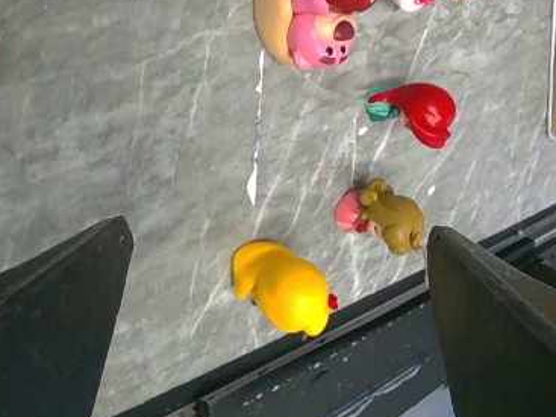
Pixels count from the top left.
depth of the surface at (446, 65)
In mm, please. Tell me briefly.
Around 404 millimetres.
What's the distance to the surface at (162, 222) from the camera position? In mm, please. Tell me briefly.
It's about 299 millimetres away.
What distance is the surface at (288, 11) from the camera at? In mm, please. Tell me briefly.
271 millimetres or so.
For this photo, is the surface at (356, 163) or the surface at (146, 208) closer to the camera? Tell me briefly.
The surface at (146, 208), it seems.
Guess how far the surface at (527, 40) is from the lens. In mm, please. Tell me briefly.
It's 464 millimetres away.
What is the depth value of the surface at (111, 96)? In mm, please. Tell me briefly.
255 millimetres.
